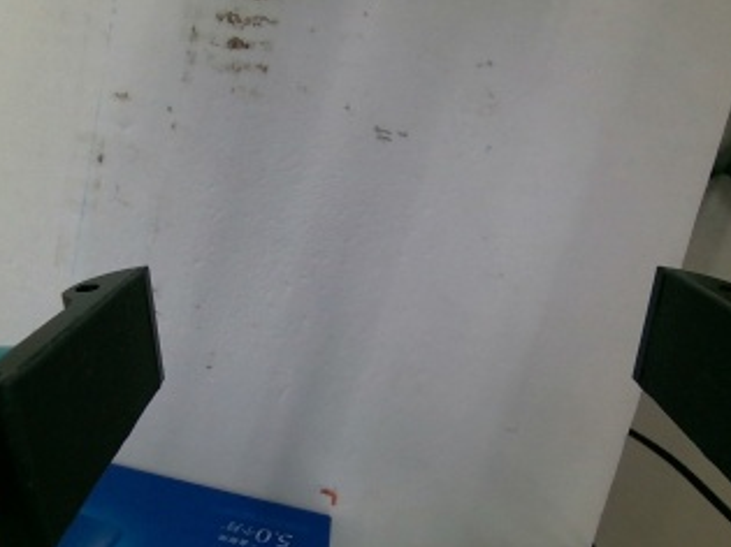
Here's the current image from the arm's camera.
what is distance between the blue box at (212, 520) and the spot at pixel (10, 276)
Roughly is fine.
16 cm.
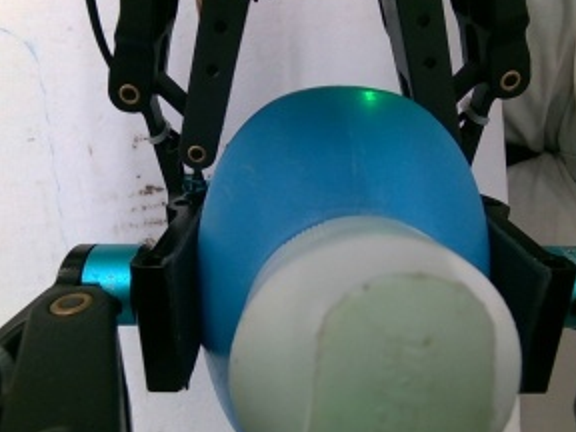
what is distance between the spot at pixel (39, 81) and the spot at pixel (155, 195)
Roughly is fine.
11 cm.
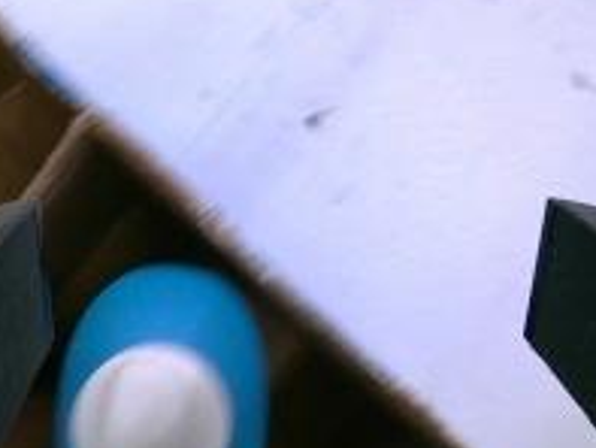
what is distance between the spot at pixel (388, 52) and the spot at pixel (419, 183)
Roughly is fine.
7 cm.
